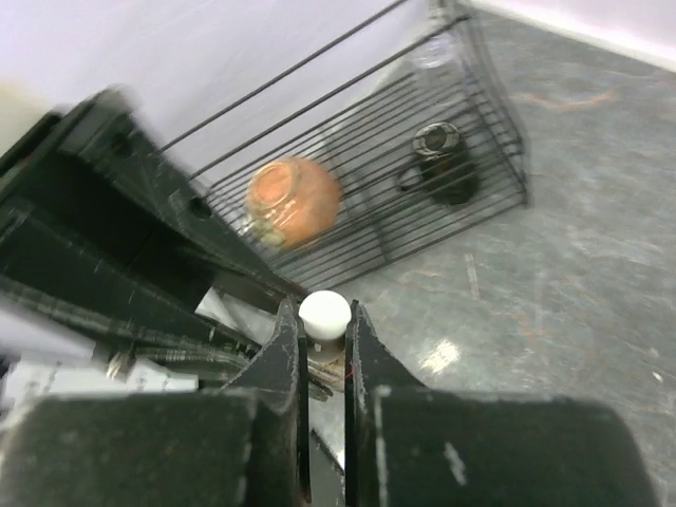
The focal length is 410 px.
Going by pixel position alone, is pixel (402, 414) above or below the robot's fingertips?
Below.
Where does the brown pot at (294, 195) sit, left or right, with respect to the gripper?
Left.
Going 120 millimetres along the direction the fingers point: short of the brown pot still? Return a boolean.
True
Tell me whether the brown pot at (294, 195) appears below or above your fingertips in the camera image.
Above.
